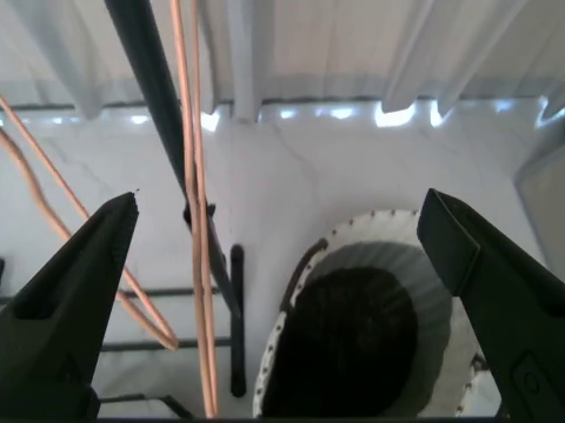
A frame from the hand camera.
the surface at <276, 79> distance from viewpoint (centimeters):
123.3
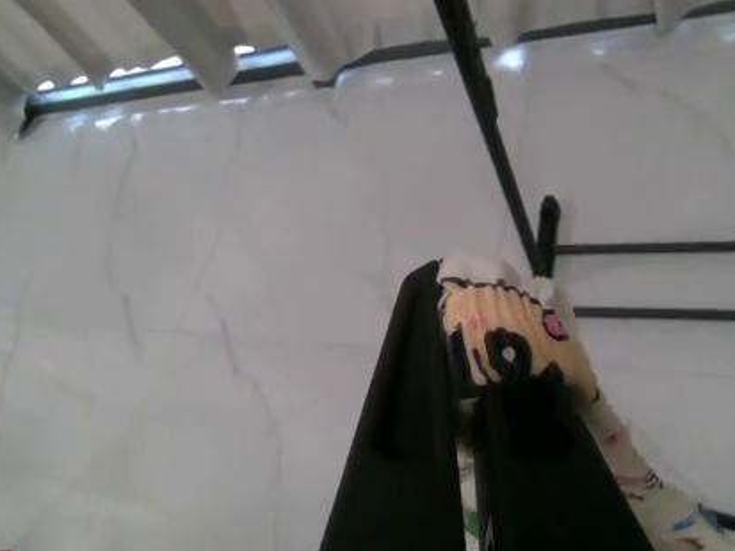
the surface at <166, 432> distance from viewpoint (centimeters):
132.0
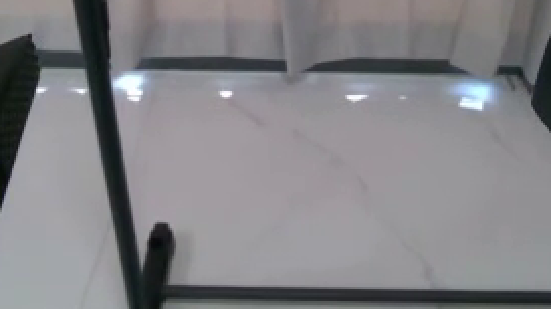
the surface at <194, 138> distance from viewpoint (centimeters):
131.6
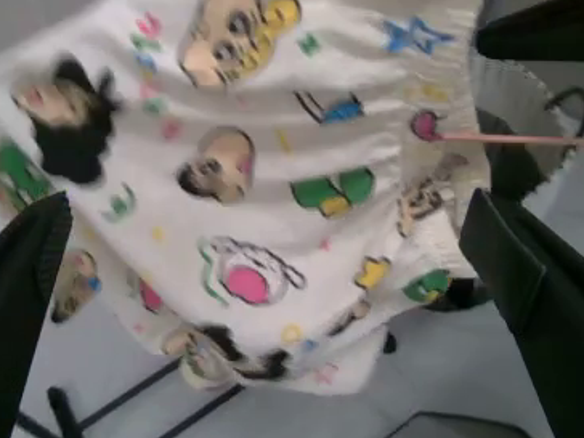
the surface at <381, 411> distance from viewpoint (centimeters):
113.4
